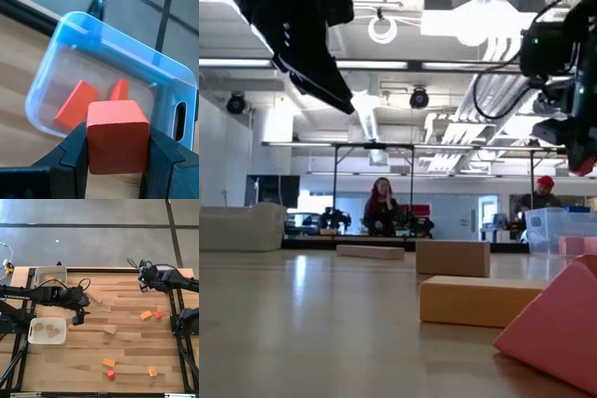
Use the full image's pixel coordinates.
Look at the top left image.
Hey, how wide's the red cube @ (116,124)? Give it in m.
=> Roughly 0.029 m.
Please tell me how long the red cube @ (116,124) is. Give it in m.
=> Roughly 0.041 m.
